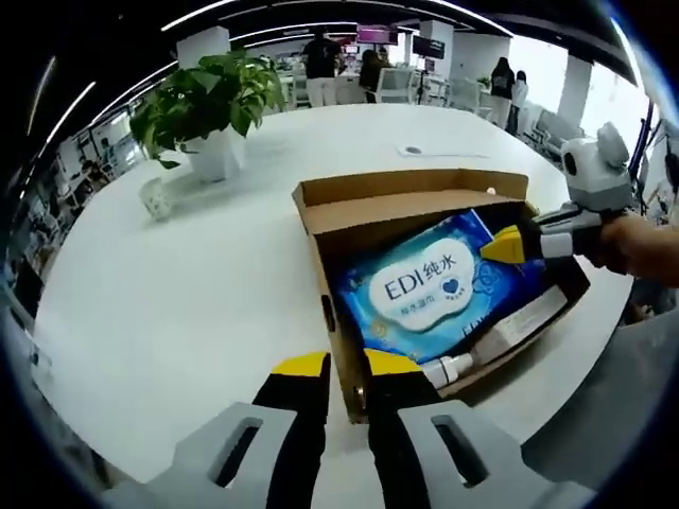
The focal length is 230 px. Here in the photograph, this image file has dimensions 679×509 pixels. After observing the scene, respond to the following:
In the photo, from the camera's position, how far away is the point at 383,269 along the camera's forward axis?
0.698 feet

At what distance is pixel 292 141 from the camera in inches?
22.63

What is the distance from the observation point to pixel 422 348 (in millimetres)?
179

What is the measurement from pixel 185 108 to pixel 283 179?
0.859 feet

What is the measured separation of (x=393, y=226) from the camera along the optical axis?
0.691ft

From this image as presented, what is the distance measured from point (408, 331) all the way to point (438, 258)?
0.247 ft

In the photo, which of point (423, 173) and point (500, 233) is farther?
point (423, 173)

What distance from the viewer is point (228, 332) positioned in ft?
0.737

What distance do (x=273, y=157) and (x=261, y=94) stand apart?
16.9 centimetres

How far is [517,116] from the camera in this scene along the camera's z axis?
2854mm

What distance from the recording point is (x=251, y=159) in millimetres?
514

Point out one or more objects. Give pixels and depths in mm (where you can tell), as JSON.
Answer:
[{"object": "open brown corrugated-cardboard shoe box", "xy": [423, 202]}, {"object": "white pot", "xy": [215, 156], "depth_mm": 400}, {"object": "round white table", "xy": [191, 308], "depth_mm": 243}]

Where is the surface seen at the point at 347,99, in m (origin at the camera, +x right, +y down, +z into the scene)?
(0.004, -2.041, 2.488)

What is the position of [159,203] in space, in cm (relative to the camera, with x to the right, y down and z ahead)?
(-41.1, -10.8, 35.4)

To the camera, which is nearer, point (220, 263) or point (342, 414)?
point (342, 414)

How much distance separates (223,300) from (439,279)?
0.255m

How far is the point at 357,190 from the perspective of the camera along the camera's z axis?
1.107 feet

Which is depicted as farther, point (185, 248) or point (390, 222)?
point (185, 248)
